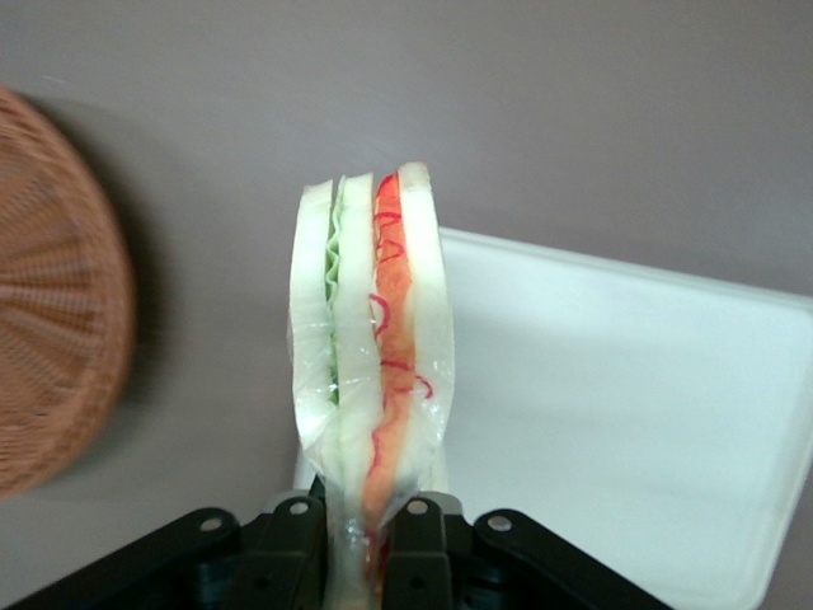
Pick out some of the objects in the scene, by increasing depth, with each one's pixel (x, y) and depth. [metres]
1. brown wicker basket: [66, 285]; 0.339 m
2. white plastic tray: [659, 423]; 0.372 m

